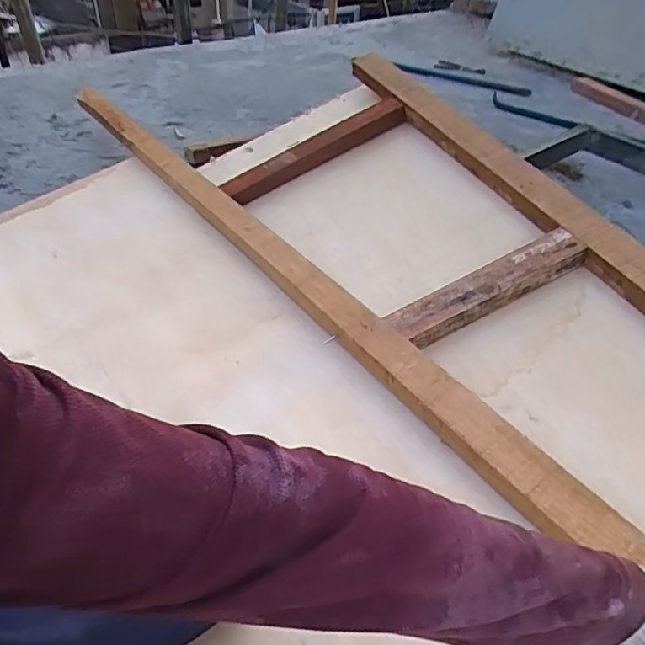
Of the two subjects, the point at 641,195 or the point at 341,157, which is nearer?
the point at 341,157

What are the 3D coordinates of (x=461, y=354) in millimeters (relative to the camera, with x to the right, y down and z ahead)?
(198, 45, 762)

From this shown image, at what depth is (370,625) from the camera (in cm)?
29.4

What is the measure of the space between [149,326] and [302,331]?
265 mm

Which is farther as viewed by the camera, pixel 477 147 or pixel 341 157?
pixel 341 157

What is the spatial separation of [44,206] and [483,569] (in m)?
1.12

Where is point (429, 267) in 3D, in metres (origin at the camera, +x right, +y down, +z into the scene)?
(0.174, -0.089, 0.862)

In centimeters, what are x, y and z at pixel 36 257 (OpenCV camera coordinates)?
(-55.6, -12.7, 103.7)

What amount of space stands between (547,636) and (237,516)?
0.744ft

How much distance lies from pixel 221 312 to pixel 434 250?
35.9cm

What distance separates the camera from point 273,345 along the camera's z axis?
773 mm

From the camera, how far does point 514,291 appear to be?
2.563 feet

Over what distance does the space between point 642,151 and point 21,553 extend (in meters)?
1.54

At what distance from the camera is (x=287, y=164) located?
3.607ft

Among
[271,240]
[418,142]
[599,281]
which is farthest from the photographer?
[418,142]

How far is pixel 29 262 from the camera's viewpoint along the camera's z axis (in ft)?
3.39

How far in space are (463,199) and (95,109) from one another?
0.97 metres

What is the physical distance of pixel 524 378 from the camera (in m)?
0.72

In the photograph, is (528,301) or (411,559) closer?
(411,559)

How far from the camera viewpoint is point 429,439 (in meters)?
0.64

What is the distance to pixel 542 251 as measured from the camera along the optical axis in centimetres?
79.3

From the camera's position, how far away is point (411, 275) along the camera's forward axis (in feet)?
2.82

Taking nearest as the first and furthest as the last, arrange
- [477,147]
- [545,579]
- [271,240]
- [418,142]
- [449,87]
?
[545,579]
[271,240]
[477,147]
[418,142]
[449,87]
